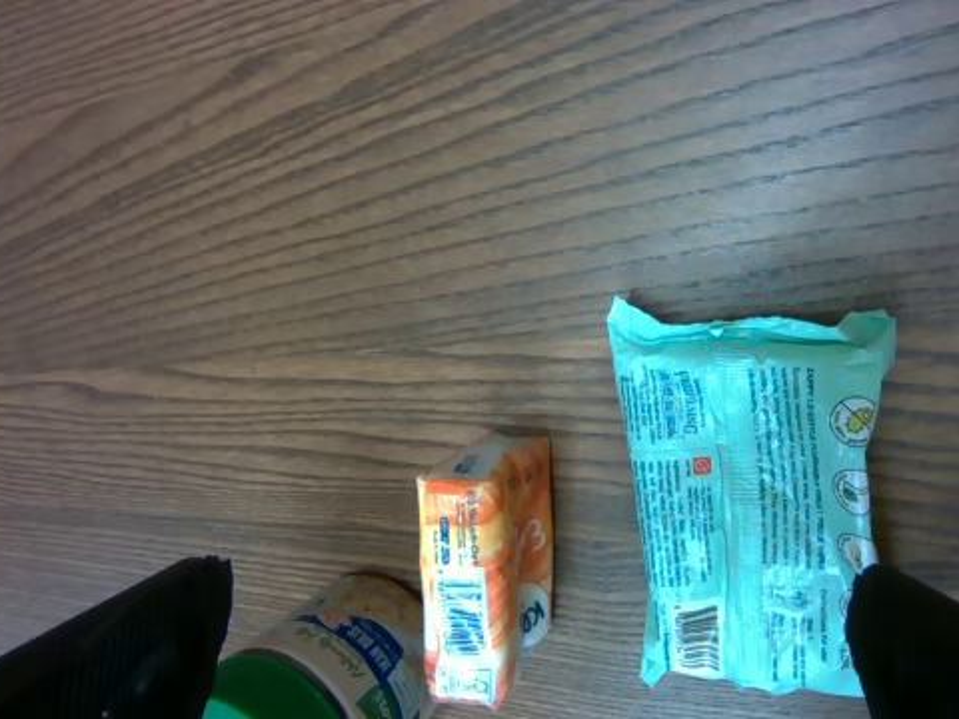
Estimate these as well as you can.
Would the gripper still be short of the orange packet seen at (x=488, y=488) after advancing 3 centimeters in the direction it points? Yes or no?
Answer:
yes
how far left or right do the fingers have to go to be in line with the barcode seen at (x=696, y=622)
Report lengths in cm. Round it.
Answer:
5 centimeters to the right
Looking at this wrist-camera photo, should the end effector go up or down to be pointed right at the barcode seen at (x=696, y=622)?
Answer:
down
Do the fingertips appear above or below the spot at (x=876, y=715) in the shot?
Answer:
above
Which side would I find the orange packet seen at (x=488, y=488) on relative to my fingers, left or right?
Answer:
left
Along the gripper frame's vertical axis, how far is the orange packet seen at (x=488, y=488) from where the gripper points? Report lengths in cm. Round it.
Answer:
4 centimeters down
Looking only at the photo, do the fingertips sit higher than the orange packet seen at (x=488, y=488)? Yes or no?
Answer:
no
